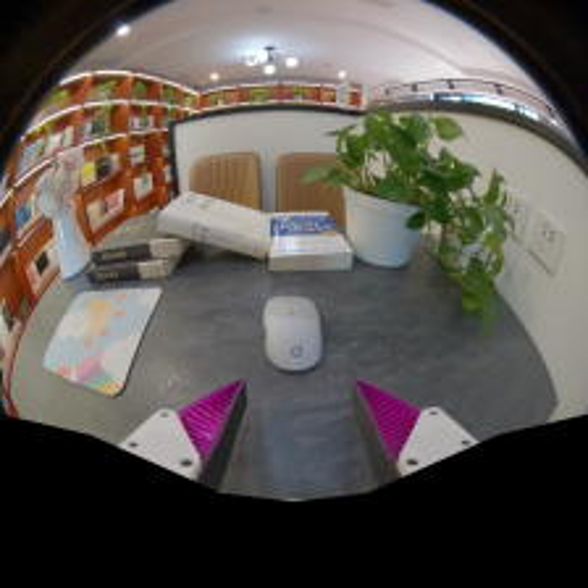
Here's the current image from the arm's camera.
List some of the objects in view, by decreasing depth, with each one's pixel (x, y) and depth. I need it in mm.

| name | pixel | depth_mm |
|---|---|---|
| brown chair | [232, 177] | 1092 |
| brown chair | [292, 195] | 933 |
| book | [297, 240] | 411 |
| book | [198, 216] | 364 |
| book | [137, 237] | 360 |
| white vase | [379, 234] | 357 |
| book | [132, 269] | 350 |
| green potted plant | [395, 187] | 244 |
| white computer mouse | [292, 326] | 238 |

